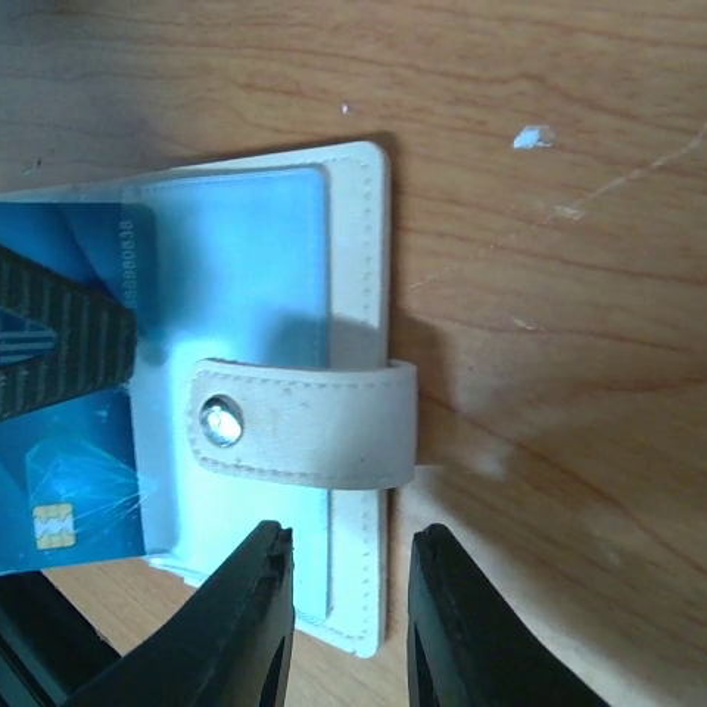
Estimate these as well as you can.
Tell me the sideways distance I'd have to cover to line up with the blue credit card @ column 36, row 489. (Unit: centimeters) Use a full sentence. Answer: Relative to the jaws, the side-to-side position of the blue credit card @ column 36, row 489 is 7.1 cm to the left.
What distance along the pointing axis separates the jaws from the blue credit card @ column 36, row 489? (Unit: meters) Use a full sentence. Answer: Moving straight along its axis, the tool tip reaches the level of the blue credit card @ column 36, row 489 after 0.028 m.
